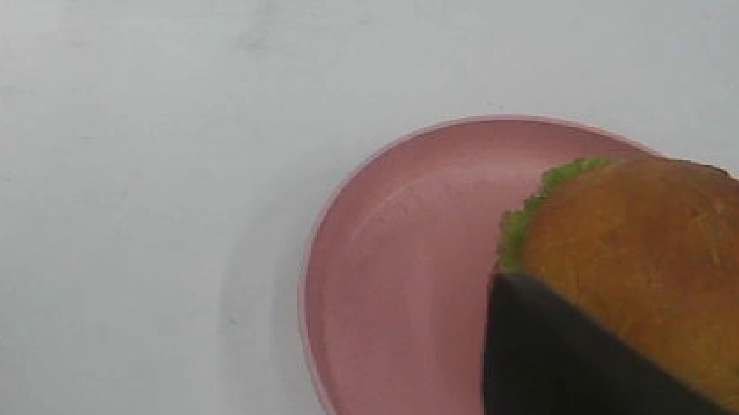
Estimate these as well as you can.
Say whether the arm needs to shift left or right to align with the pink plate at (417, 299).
right
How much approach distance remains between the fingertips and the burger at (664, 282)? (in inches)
~5.6 in
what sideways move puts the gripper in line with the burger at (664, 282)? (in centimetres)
13.8 cm to the right
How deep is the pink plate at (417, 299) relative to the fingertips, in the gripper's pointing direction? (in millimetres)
~222 mm
